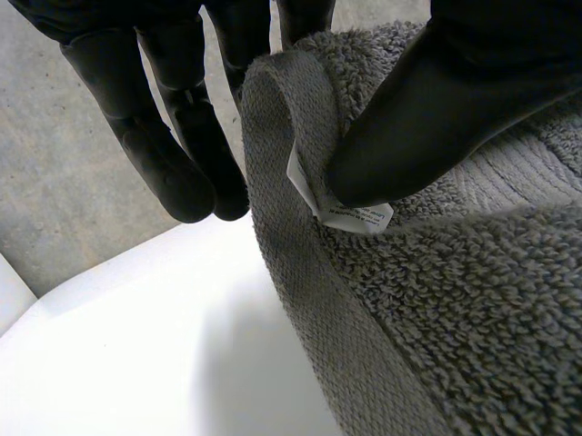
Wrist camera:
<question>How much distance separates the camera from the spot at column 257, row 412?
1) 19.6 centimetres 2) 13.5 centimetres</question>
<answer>2) 13.5 centimetres</answer>
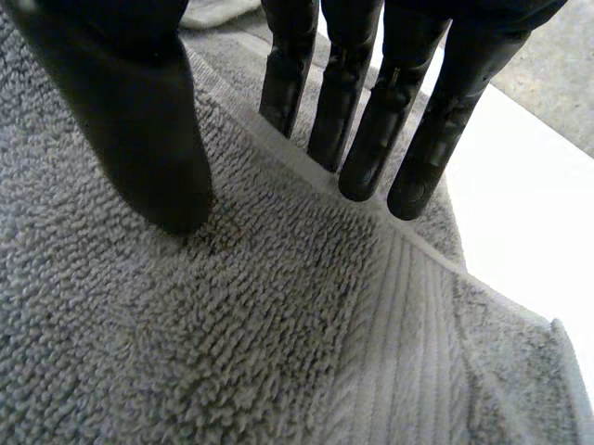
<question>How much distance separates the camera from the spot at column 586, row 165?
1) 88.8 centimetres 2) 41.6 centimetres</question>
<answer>2) 41.6 centimetres</answer>
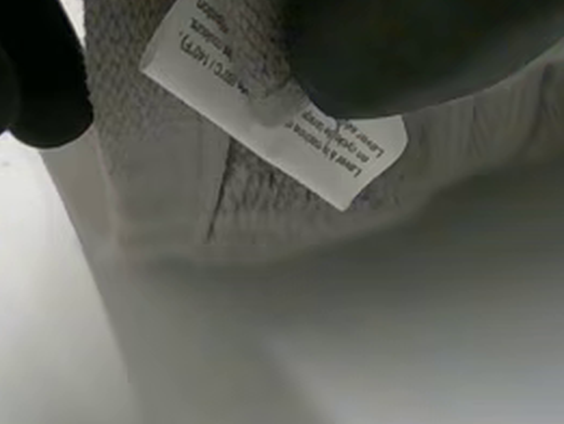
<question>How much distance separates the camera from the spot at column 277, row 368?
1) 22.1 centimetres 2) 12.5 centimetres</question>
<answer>1) 22.1 centimetres</answer>
